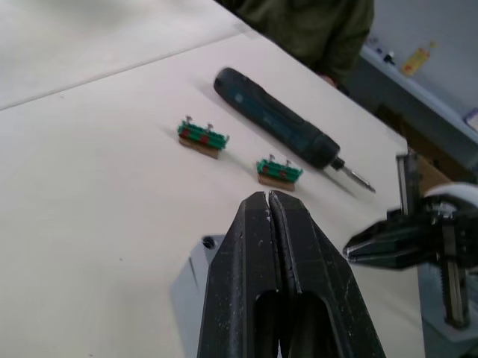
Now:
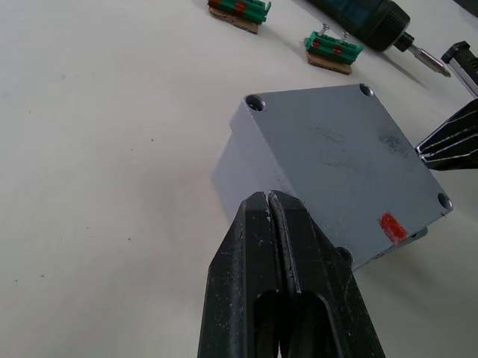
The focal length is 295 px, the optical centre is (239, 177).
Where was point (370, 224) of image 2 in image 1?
hidden
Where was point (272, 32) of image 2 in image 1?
[229, 156]
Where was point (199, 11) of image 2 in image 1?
[171, 140]
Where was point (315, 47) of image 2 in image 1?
[264, 171]
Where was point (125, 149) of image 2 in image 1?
[97, 269]
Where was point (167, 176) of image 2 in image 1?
[131, 293]
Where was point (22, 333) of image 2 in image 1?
out of view
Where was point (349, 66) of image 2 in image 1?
[292, 185]
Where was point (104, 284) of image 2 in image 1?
out of view
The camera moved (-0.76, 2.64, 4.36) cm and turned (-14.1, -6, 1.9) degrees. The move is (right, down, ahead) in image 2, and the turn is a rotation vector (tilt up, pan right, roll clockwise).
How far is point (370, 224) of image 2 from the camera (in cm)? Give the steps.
In image 1: hidden, so can't triangulate
Depth by eye ≈ 10.4 cm
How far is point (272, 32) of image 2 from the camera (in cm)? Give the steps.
In image 1: (229, 156)
Lens distortion: small
With the camera's turn undone = (229, 156) rotated by (14.1, 6, -1.9) degrees = (258, 80)
Shift in y = 80 - 32 = 48 px
Pixels from centre = 80 - 177 = -97 px
Depth = (focal length × move down - pixels from centre × move ahead) / shift = (295 × 2.64 - (-97) × 4.36) / 48 = (778.8 - (-422.92)) / 48 = 1201.72 / 48 = 25.0 cm
